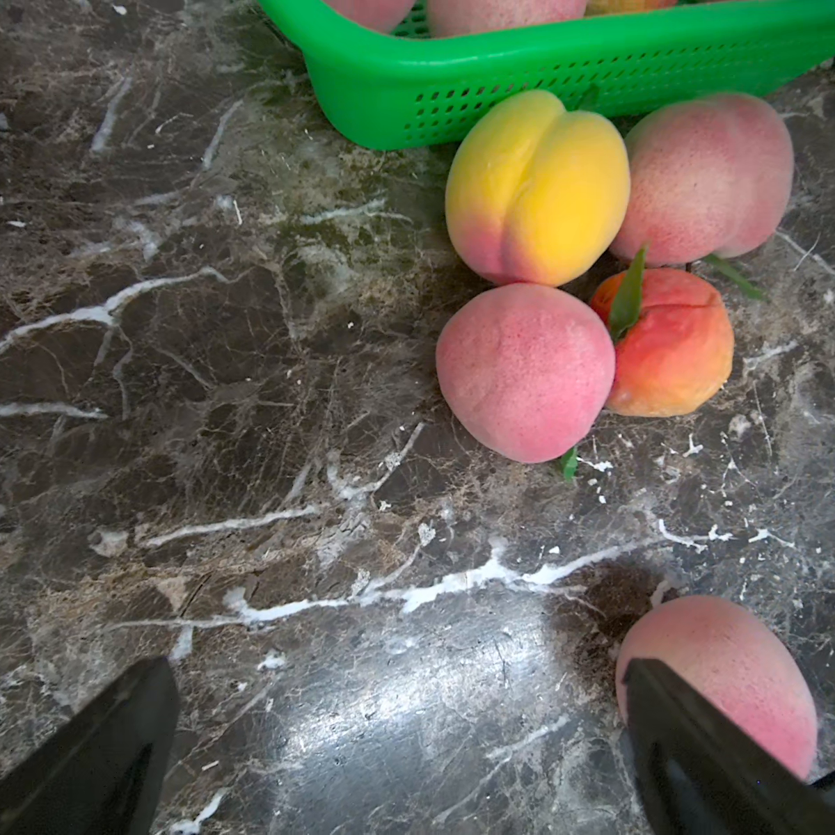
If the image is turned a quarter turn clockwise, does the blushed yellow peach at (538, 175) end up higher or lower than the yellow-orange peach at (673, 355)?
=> higher
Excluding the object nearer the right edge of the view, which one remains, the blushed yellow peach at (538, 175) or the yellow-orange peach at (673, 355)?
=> the blushed yellow peach
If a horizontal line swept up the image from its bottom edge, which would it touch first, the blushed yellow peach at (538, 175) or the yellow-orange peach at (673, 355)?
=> the yellow-orange peach
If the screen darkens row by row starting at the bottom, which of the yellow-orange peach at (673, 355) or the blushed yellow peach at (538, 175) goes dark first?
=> the yellow-orange peach
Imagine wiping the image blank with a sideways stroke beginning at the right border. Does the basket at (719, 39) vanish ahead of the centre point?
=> yes
